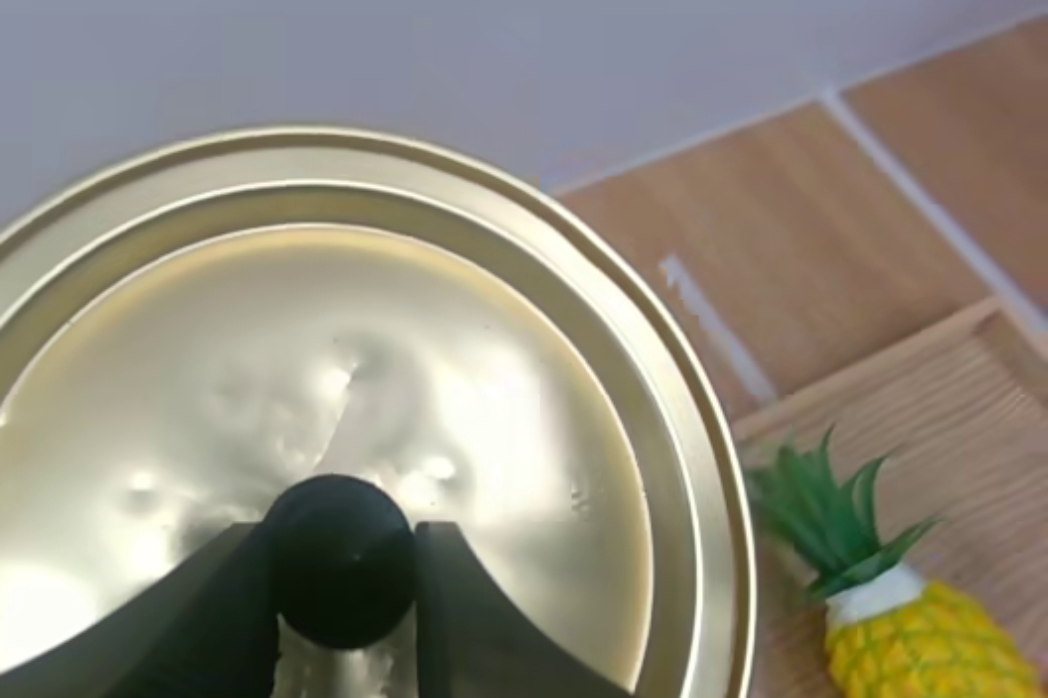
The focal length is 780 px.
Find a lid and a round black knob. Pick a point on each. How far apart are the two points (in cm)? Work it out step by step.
Lid: pixel (243, 314), depth ≈ 15.4 cm
Round black knob: pixel (344, 585), depth ≈ 12.1 cm
Difference across the image ≈ 5.0 cm
Depth difference = 15.4 − 12.1 = 3.3 cm
Straight-line distance = √(difference across the image² + depth difference²) = √(5.0² + 3.3²) = 6.0 cm
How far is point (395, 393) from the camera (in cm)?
15.5
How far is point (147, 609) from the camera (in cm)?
8.9
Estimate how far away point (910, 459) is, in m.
0.353
